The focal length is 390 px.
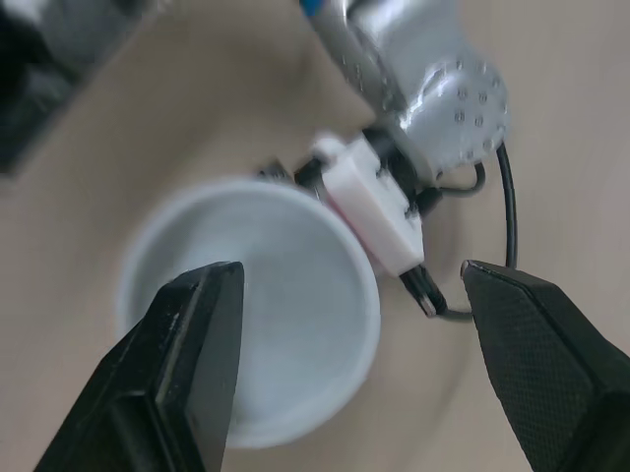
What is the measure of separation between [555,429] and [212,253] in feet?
0.29

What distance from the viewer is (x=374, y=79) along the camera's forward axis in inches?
7.42

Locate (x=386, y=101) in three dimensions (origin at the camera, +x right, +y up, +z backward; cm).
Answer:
(3.4, 6.7, -19.1)

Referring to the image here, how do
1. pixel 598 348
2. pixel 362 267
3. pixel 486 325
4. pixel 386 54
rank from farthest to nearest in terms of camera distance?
1. pixel 386 54
2. pixel 362 267
3. pixel 486 325
4. pixel 598 348

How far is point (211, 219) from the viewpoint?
10.8 centimetres

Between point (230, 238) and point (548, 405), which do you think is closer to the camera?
point (548, 405)

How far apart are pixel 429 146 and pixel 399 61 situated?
4.2 centimetres

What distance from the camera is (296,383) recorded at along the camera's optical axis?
0.360ft

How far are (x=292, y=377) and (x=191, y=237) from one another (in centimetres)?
4.9

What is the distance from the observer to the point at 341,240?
0.12m

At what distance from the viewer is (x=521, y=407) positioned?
75 millimetres

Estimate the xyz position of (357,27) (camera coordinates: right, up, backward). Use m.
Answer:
(0.019, 0.098, -0.178)

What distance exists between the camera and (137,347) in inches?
2.38

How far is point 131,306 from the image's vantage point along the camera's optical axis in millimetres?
92

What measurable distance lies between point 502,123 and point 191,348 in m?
0.19

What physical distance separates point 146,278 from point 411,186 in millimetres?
133

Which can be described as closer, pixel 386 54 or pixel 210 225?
pixel 210 225

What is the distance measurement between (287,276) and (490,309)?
2.26 inches

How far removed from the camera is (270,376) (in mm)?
110

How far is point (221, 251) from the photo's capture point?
4.39 inches

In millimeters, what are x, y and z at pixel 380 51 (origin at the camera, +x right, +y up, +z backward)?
(30, 86, -179)

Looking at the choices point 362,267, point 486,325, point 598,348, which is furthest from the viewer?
point 362,267

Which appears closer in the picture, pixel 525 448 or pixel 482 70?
pixel 525 448
